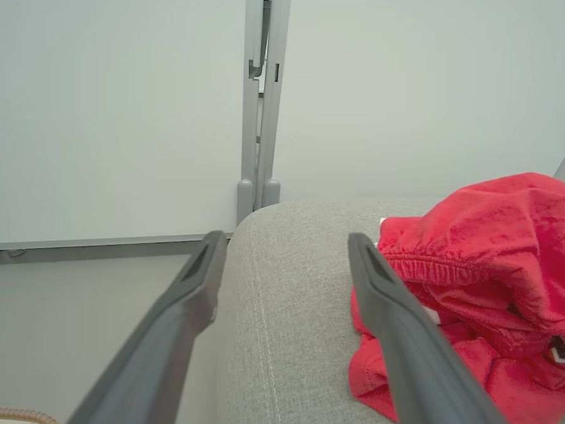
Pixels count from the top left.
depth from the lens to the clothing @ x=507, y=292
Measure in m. Maybe 0.18 m.
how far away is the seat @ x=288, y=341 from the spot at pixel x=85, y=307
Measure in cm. Straight line: 60 cm.
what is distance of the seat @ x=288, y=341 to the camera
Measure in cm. Roughly 26 cm.
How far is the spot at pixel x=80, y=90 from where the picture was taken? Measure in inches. Around 23 in.
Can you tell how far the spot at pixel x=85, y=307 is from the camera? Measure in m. It's about 0.65 m away.
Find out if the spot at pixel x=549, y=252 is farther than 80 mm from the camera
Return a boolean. true
